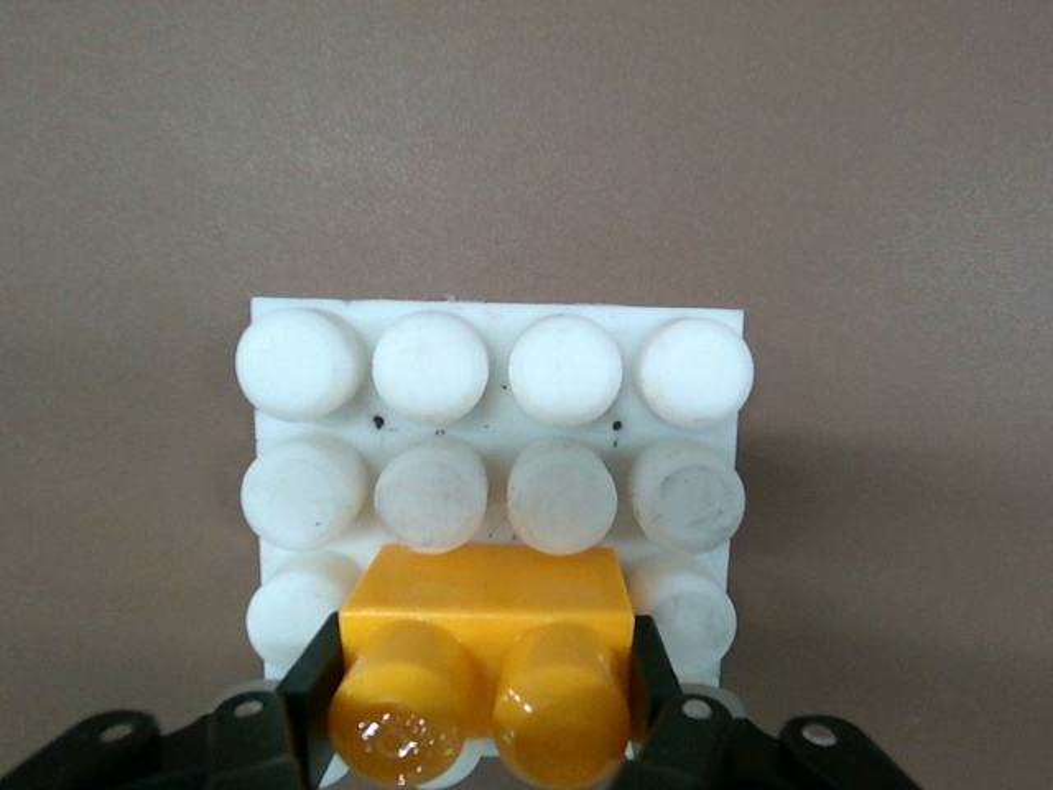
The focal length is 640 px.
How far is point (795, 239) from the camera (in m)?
0.172
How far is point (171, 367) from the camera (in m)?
0.172
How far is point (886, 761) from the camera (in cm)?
9.8
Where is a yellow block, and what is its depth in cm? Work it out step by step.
Location: (496, 591)
Edge pixels: (481, 735), (483, 544)
Apparent size = sqrt((483 - 481)**2 + (735 - 544)**2) = 191 px
True size ~ 4.4 cm
Distance from the camera = focal length * true size / apparent size = 640 * 4.4 / 191 = 14.7 cm
